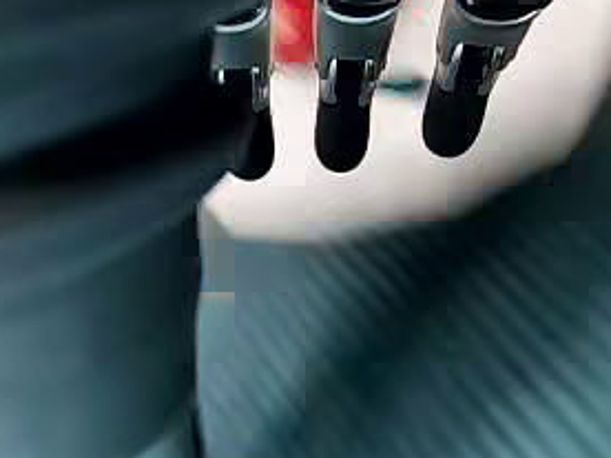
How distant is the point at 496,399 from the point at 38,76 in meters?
0.123

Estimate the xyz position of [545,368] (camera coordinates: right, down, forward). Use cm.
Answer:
(5.0, 2.9, 14.2)

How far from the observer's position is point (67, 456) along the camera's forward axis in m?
0.064

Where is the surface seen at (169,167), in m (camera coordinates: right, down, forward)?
(-0.012, -0.006, 0.059)

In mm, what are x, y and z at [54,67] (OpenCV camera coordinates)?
(-18, -12, 48)

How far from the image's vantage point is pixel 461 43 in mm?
138

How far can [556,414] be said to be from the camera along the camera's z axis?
13.5 cm

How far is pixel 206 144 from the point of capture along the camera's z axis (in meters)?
0.062

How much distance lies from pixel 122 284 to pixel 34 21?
0.025 m

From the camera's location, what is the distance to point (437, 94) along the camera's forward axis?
14.5 centimetres

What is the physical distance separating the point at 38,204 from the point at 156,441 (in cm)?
3.2

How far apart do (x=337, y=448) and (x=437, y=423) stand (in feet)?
0.088

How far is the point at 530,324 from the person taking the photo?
0.150 meters

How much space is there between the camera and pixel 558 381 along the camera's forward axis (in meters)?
0.138

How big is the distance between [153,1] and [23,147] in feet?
0.050

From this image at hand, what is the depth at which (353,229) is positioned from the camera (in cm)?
20.1

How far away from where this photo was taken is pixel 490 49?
5.34 inches
